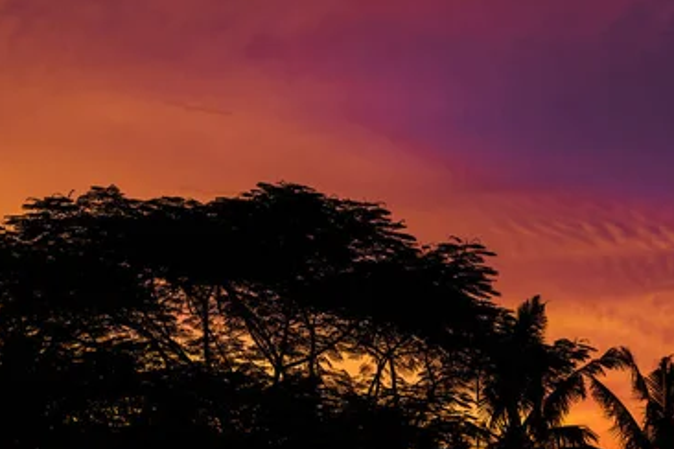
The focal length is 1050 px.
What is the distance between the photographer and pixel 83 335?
32021 millimetres

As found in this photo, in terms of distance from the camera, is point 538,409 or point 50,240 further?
point 538,409

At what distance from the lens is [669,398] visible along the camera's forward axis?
39640 millimetres

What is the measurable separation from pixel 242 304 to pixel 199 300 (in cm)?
134

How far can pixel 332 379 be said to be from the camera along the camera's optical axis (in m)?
34.9

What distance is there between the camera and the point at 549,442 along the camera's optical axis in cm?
3749

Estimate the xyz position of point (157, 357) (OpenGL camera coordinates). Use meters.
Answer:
(-5.53, -4.11, -32.33)

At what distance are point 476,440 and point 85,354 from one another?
11.9 m

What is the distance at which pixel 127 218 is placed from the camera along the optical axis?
32262 millimetres

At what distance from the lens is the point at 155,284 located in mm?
32952

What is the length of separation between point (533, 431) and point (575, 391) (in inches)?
83.0

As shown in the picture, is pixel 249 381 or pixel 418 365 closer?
pixel 249 381

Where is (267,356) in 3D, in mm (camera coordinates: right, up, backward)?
(-2264, -4322, -34365)

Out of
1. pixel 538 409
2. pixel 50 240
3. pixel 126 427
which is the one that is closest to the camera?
pixel 126 427

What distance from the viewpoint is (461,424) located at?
2793 cm

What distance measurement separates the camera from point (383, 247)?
110 feet

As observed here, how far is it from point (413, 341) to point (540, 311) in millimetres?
5160

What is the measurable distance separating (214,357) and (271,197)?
5375mm

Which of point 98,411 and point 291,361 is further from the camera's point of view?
point 291,361

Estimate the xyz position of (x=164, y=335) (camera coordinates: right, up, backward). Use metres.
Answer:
(-5.42, -3.51, -33.11)

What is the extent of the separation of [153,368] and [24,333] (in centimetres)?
383

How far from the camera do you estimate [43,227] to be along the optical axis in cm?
3172

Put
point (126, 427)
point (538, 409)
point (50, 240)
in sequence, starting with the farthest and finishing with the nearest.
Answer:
1. point (538, 409)
2. point (50, 240)
3. point (126, 427)
